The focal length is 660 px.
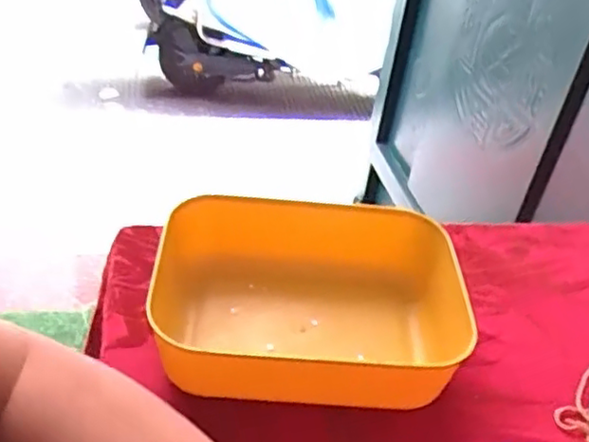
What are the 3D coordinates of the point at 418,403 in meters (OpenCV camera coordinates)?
(0.075, 0.111, 0.400)

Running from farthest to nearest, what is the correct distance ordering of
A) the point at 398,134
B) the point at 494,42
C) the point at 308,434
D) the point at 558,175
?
the point at 398,134 > the point at 494,42 > the point at 558,175 > the point at 308,434

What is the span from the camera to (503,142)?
3.145ft

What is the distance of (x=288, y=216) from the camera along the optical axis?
469mm

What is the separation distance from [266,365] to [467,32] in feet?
2.694

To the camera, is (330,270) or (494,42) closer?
(330,270)

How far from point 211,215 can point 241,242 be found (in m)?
0.031

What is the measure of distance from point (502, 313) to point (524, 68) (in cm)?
50.2

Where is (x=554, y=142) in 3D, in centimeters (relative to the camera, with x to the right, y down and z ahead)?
(31.9, -9.6, 81.6)

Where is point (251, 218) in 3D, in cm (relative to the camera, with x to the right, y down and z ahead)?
(-3.0, -0.2, 46.7)

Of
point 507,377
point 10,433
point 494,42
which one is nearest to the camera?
point 10,433

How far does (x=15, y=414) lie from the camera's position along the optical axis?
0.292 meters

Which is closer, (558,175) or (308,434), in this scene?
(308,434)

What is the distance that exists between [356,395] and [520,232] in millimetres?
250

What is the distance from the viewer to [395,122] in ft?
4.497

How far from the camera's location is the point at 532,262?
531mm

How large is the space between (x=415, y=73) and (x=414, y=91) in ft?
0.110

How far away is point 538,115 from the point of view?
2.820 ft

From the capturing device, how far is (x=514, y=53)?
90.1cm

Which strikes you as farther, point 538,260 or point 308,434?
point 538,260

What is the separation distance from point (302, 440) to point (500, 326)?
7.05 inches

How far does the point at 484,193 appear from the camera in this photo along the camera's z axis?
3.533 ft

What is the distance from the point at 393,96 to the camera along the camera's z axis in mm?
1347
